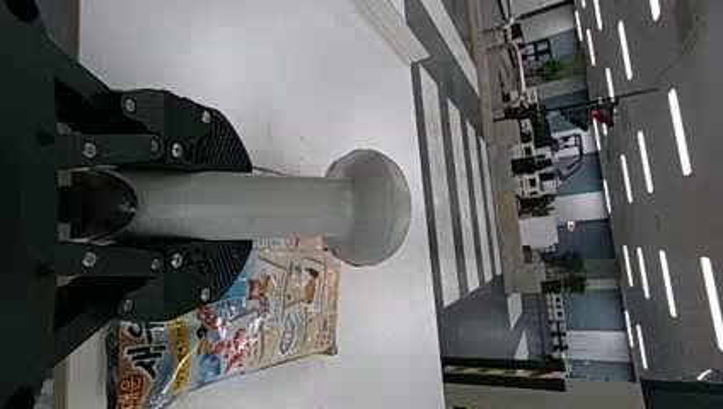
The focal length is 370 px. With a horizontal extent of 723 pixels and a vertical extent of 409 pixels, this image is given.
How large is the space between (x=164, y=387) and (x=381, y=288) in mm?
360

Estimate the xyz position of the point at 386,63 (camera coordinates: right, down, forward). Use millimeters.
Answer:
(34, -251, 667)

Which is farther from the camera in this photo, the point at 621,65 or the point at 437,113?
the point at 621,65

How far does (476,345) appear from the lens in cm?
399.6

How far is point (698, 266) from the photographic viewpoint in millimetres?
5332

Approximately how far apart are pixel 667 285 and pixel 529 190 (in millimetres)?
3170

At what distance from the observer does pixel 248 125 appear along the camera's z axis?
0.35 meters

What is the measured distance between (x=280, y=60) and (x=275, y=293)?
26.3 centimetres

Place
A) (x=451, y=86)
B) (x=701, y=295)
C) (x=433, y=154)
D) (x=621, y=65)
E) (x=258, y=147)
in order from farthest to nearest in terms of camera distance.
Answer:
(x=621, y=65) → (x=701, y=295) → (x=451, y=86) → (x=433, y=154) → (x=258, y=147)

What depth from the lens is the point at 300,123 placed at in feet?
1.37

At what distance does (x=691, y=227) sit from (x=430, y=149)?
467.1 centimetres

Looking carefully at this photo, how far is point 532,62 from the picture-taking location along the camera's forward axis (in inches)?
563.88

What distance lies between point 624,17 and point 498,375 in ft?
26.75

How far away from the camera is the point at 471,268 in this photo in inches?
168.22

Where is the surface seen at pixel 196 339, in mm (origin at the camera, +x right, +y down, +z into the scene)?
(-93, 75, 202)

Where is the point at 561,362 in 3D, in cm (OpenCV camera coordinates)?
(124.4, 102.1, 235.2)

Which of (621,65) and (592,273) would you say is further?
(592,273)

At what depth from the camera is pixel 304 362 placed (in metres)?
0.36

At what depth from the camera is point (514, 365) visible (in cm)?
245.1

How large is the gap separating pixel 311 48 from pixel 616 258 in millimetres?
15355

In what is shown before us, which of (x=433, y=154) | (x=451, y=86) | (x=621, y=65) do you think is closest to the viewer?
(x=433, y=154)

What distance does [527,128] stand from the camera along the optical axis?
8667mm

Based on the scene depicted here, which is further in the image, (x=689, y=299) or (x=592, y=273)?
(x=592, y=273)
